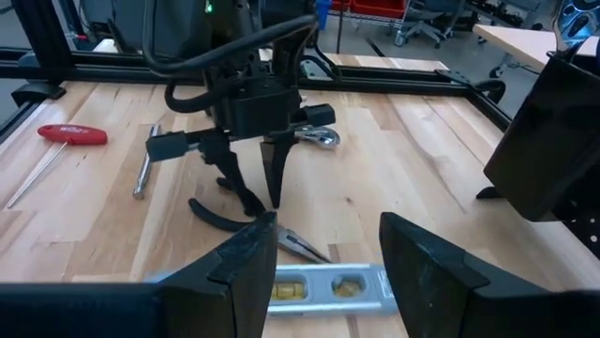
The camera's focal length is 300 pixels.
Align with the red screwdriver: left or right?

left

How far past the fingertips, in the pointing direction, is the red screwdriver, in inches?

10.1

